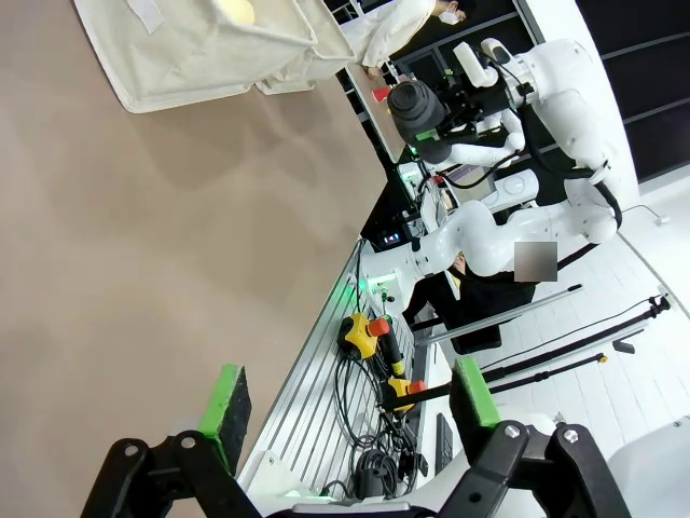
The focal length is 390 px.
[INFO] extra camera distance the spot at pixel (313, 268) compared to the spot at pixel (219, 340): 20.7 cm
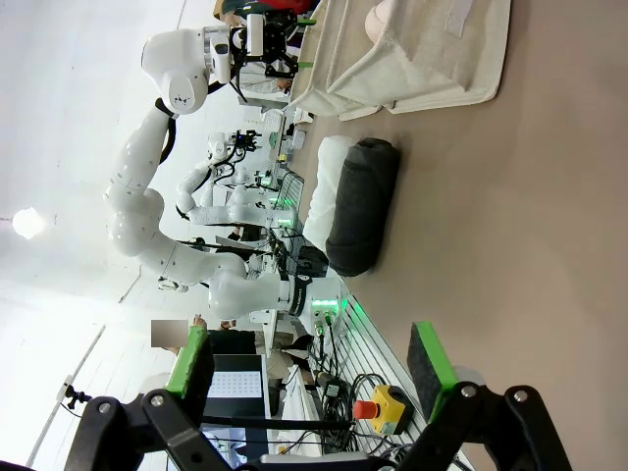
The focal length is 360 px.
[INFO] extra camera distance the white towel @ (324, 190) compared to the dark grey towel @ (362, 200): 15.9 cm
